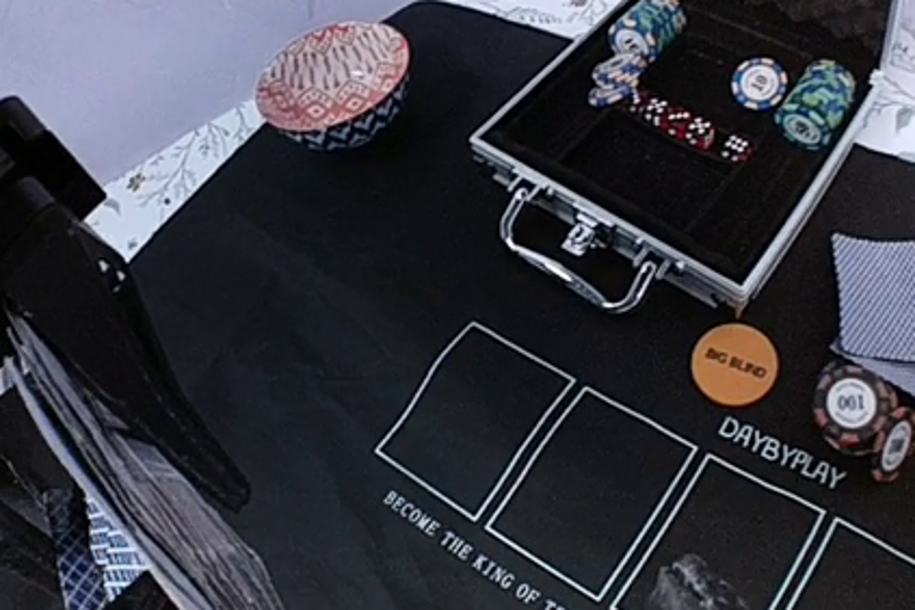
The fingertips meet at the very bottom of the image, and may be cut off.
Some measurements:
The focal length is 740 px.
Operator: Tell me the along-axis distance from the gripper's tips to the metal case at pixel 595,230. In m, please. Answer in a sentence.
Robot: The axial distance from the jaws to the metal case at pixel 595,230 is 0.314 m.
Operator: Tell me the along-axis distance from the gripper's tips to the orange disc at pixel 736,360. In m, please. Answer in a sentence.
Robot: The axial distance from the jaws to the orange disc at pixel 736,360 is 0.241 m.
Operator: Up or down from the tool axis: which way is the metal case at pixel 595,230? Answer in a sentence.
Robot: To aim directly at the metal case at pixel 595,230, the end effector must shift, in its own frame, down.
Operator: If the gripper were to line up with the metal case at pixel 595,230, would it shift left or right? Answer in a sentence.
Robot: In the photo, the metal case at pixel 595,230 is found to the right of the gripper.
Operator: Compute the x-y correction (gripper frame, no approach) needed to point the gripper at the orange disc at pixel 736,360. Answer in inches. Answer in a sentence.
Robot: The sideways and vertical offset from the gripper's axis to the orange disc at pixel 736,360 is 6.9 in right and 5.3 in down.
